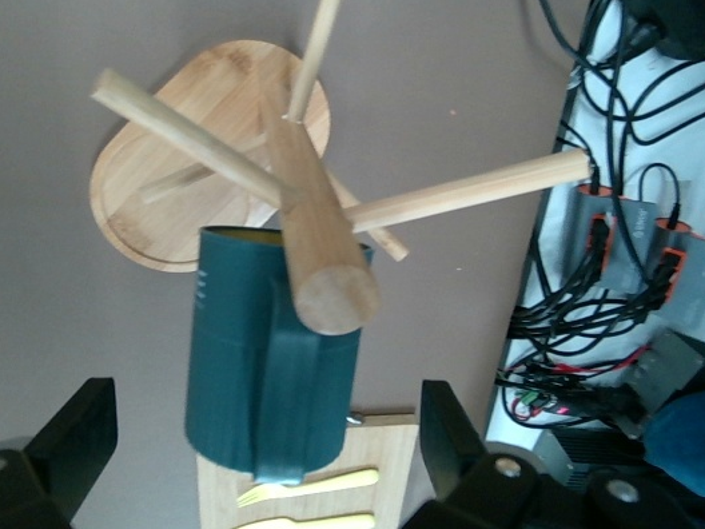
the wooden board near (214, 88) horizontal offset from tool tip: left 5.6 centimeters
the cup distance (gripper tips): 1.7 centimeters
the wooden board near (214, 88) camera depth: 39.4 centimeters
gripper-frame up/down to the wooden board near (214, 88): up 13.7 centimeters
